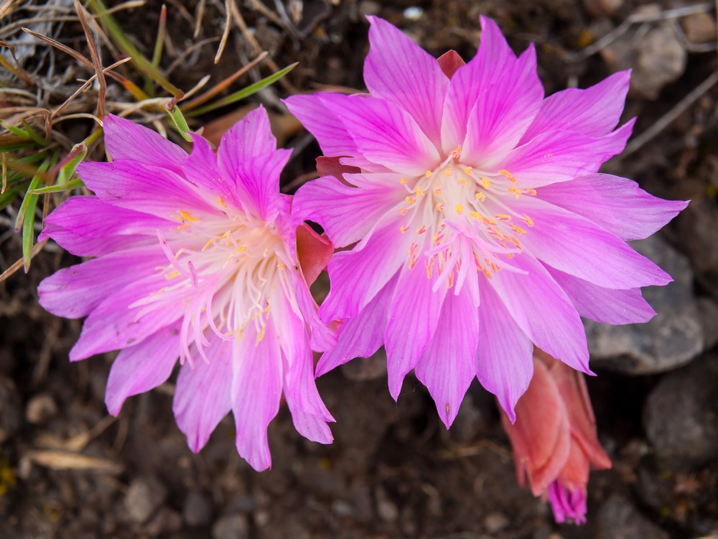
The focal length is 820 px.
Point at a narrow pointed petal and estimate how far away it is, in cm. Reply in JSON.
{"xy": [585, 250], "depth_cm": 9.9}
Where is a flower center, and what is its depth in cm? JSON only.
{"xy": [464, 219], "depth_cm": 10.0}
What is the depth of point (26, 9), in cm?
11.5
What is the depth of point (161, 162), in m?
0.096
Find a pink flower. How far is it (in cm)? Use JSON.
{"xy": [473, 215], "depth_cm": 10.0}
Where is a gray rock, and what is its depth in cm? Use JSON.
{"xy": [658, 332], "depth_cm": 12.5}
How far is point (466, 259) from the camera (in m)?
0.101
